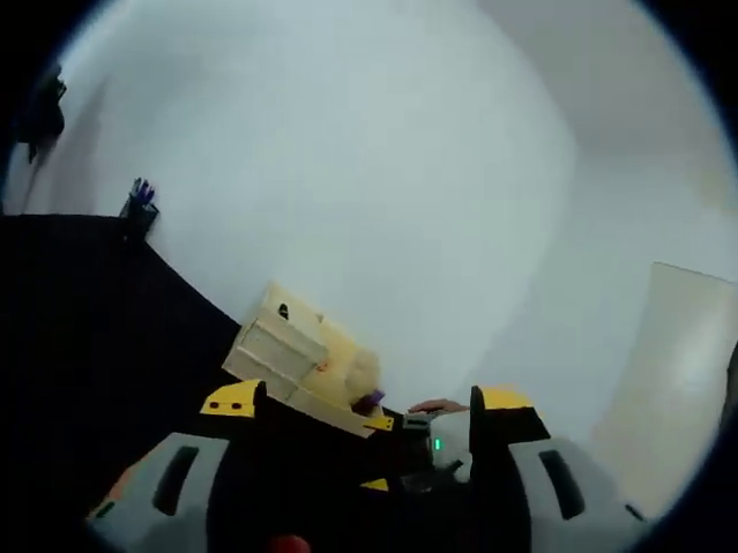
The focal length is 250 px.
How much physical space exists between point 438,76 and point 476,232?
538 mm

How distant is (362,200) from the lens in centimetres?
58.0

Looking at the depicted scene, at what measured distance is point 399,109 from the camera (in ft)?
1.83

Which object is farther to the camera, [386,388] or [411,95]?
[386,388]

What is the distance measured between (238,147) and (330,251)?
0.35m

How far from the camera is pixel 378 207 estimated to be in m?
0.60

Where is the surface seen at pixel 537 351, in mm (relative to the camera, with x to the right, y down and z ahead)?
(561, 251, 646)

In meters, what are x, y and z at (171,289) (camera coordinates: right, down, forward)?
(-0.420, 0.027, 0.394)

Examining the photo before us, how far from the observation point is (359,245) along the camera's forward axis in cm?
60.1

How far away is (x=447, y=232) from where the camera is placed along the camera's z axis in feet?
2.21

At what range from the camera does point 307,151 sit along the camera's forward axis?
0.51 metres

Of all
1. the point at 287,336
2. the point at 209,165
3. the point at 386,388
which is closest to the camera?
the point at 287,336

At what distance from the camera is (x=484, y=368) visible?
77.9 cm

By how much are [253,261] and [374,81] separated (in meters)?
0.58

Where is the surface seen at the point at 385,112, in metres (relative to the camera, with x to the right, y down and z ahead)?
(0.042, -0.439, 0.549)

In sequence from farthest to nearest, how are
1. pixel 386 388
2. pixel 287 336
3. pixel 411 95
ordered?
pixel 386 388, pixel 411 95, pixel 287 336

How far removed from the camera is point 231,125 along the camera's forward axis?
436 millimetres

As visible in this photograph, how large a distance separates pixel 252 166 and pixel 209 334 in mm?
378

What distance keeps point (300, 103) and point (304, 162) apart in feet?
0.55

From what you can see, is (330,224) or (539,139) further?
(539,139)

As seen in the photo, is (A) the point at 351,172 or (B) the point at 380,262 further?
(B) the point at 380,262

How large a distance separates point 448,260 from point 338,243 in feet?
1.07

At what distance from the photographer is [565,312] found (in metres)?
0.63
